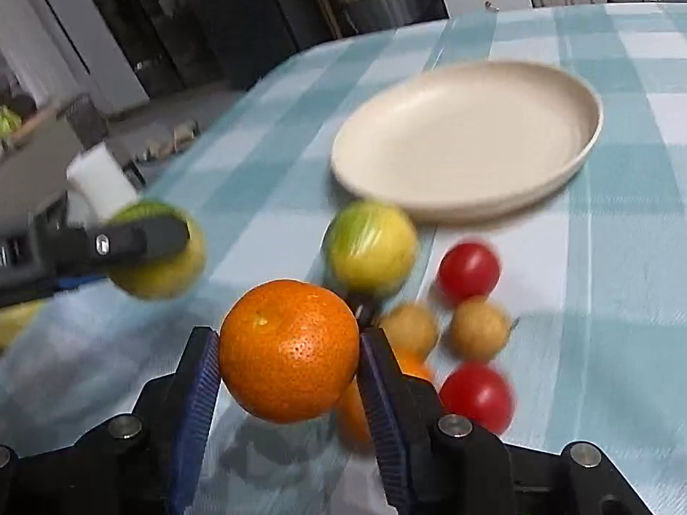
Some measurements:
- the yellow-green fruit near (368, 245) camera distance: 8 in.
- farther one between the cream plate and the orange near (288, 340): The cream plate.
